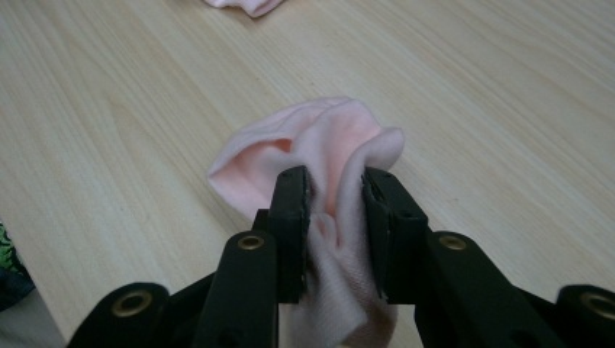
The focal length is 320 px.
**Question:** Estimate the distance from the camera to the held pink sock located at column 319, row 145. I need it in mm. Roughly is fine.
**Answer:** 122 millimetres

**Question:** How far from the held pink sock located at column 319, row 145 is the spot at column 80, row 190 (mm)? Roughly is fine.
**Answer:** 115 millimetres

**Question:** Answer this for the image: the spot at column 83, row 64 closer to the camera than the spot at column 180, row 305?
**Answer:** No

**Question:** Quick one: depth of the spot at column 348, row 248 (mm)? Roughly is fine.
**Answer:** 94 millimetres

**Question:** Work out how far the spot at column 80, row 190 is from the camera's viewpoint. I need it in mm. Roughly is fine.
**Answer:** 146 millimetres

**Question:** How far does the spot at column 522, row 264 lie from the point of view of this shot (mm)? Roughly is fine.
**Answer:** 136 millimetres

**Question:** Determine the distance from the spot at column 15, row 237 to the spot at column 504, row 254. I need it in mm. Roughly is fine.
**Answer:** 216 millimetres

